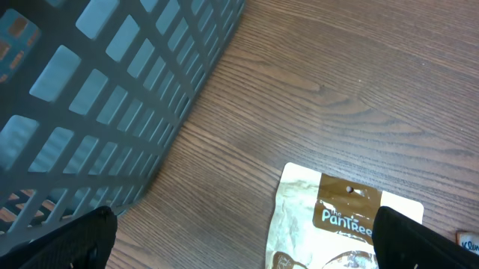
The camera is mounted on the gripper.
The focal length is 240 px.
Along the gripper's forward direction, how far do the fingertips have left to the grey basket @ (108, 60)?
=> 7.3 centimetres
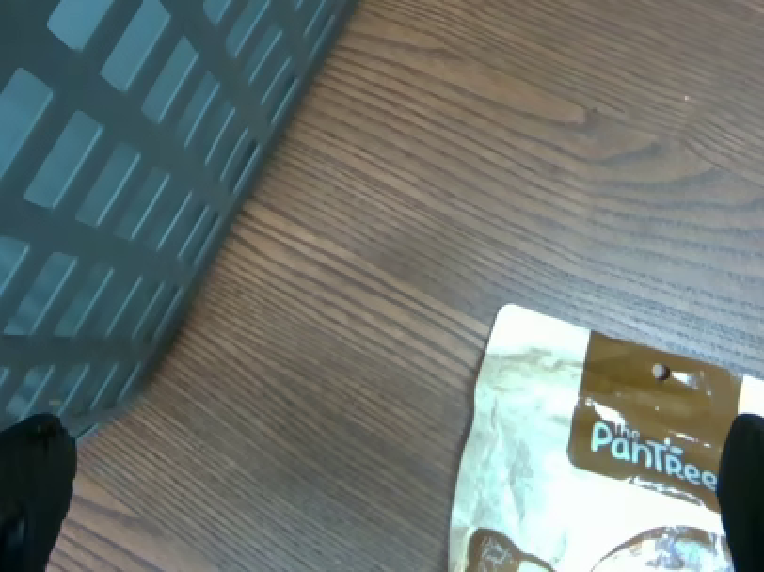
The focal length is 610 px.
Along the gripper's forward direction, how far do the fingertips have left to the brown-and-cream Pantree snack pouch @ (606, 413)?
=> 13.4 centimetres
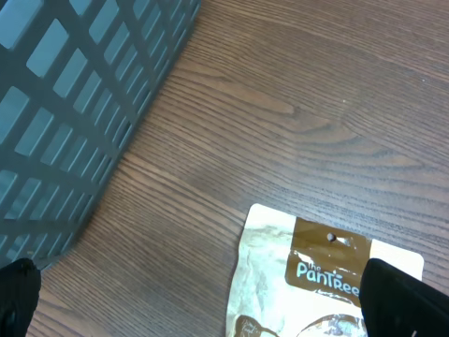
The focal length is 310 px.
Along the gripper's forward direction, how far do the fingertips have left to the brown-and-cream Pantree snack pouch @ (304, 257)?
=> 13.3 centimetres
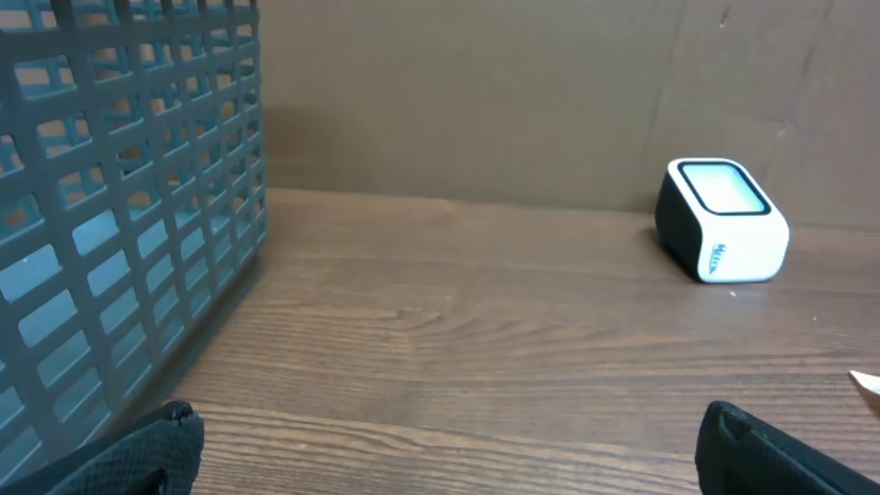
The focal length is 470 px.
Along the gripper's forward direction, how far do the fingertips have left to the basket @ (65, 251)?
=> 11.2 centimetres
